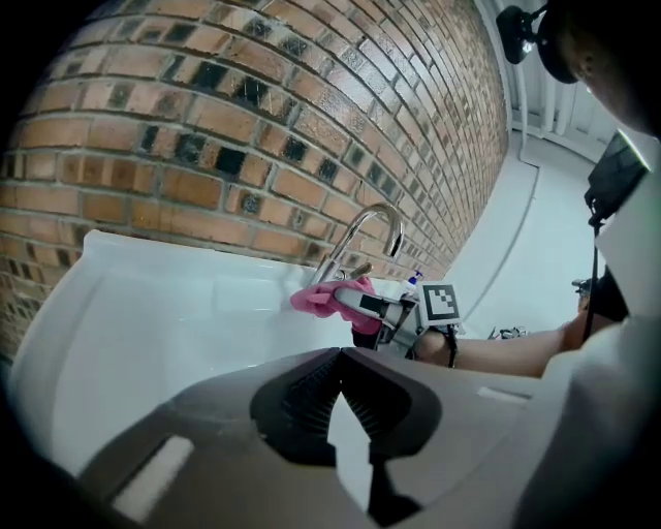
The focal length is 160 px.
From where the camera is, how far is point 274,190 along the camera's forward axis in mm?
268

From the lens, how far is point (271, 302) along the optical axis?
0.985 feet

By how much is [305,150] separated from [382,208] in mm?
182

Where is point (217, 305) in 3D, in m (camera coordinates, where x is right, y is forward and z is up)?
(-0.200, 0.228, -0.066)

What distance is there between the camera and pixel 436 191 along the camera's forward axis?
1.689 feet

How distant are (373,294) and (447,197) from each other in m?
0.679

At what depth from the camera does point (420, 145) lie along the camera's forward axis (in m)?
0.359

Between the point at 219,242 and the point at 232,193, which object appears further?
the point at 219,242

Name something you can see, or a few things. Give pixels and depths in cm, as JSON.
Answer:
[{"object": "cloth", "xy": [321, 299], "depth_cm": 25.6}]

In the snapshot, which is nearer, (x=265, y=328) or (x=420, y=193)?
(x=265, y=328)

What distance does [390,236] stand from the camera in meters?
0.220

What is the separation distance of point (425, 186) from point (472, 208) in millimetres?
723

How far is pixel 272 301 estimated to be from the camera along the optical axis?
0.303 m

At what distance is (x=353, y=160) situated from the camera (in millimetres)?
307

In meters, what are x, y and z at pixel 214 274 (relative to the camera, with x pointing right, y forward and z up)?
(-0.229, 0.255, -0.014)

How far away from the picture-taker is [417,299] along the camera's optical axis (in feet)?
0.650

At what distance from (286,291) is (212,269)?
0.533ft

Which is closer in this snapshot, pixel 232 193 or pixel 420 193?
pixel 232 193
